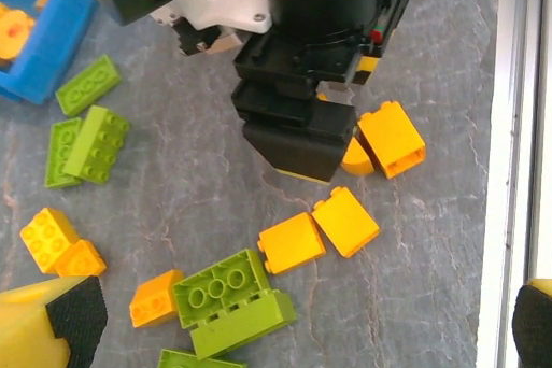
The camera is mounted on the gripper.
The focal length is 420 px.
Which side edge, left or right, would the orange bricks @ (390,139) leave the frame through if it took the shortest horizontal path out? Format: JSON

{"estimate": "right"}

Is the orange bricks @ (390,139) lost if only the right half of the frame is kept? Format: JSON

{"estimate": "no"}

